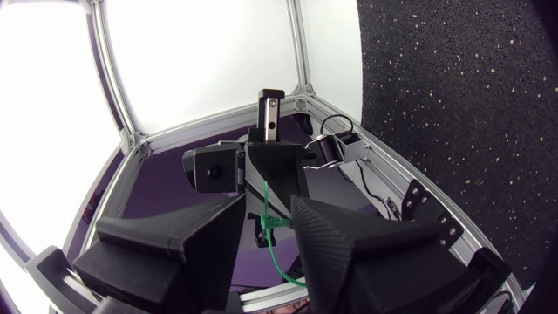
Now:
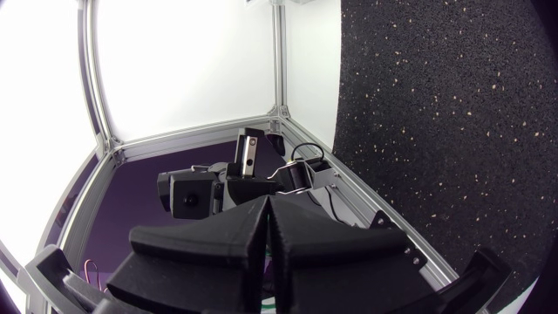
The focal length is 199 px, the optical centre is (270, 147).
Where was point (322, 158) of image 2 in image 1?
[351, 131]
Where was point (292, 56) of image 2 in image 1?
[310, 33]
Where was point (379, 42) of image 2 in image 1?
[396, 7]
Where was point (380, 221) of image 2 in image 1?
[415, 190]
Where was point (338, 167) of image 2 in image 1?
[368, 138]
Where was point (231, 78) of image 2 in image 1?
[251, 60]
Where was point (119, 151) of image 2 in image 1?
[145, 144]
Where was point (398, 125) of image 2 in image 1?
[424, 88]
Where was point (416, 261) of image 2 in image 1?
[452, 231]
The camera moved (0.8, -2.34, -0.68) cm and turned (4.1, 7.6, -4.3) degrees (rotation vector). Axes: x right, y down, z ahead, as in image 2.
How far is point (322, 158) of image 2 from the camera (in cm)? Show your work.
In image 1: (351, 131)
Lens distortion: small
With the camera's turn undone = (351, 131) rotated by (-4.1, -7.6, 4.3) degrees = (322, 151)
Disparity in y = 151 − 158 = -7 px, too small to triangulate
Depth by eye ≈ 53.2 cm
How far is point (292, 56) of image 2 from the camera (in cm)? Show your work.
In image 1: (310, 33)
Lens distortion: too large to triangulate
Depth by eye ≈ 66.9 cm
